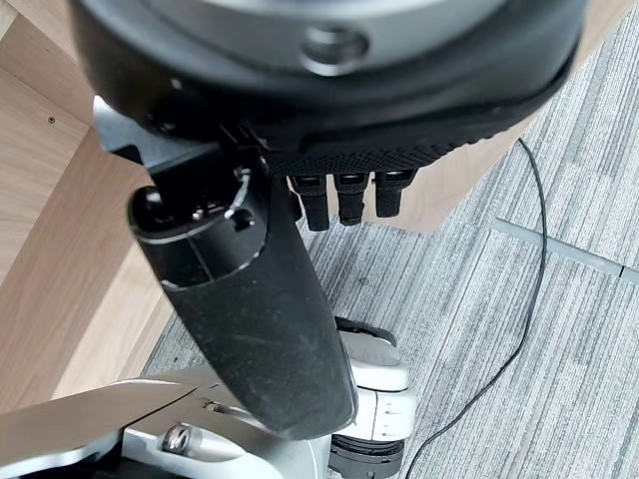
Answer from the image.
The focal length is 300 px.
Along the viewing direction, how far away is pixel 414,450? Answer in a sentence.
The range from the camera to pixel 414,450 is 22 inches.
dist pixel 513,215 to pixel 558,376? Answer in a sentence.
Measured point to point, pixel 513,215 and pixel 558,376 are 12 inches apart.
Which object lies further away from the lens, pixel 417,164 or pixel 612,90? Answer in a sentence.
As for pixel 417,164 and pixel 612,90, the farther away is pixel 612,90.
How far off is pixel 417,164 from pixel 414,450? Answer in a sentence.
As the crow flies, pixel 414,450 to pixel 417,164 is 26 inches.
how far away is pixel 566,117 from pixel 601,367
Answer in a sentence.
distance from pixel 601,367 to pixel 566,117 is roughly 19 inches
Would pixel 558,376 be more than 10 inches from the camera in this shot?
yes
